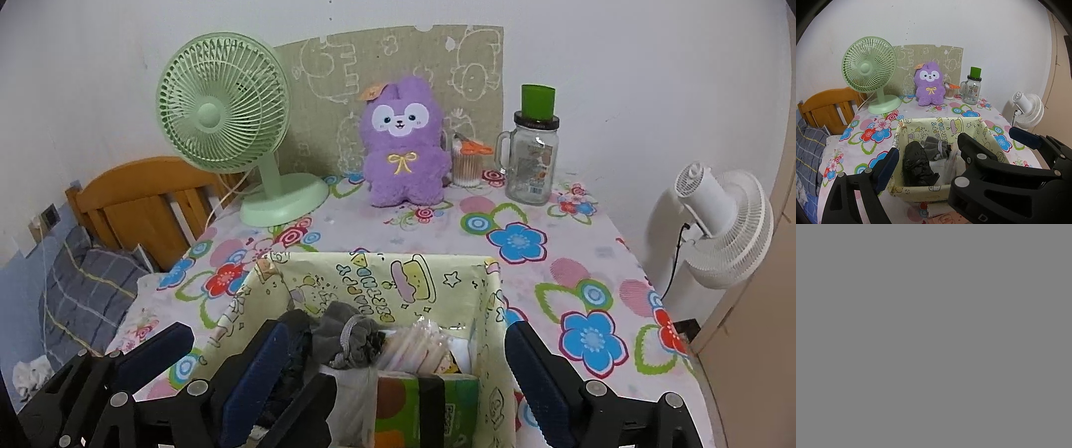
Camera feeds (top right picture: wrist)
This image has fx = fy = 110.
distant one of the cotton-swab cup located at [949, 91], the purple plush toy located at [929, 86]	The cotton-swab cup
object width the purple plush toy located at [929, 86]	5.1 in
the green desk fan located at [870, 74] depth from viewpoint	11.2 in
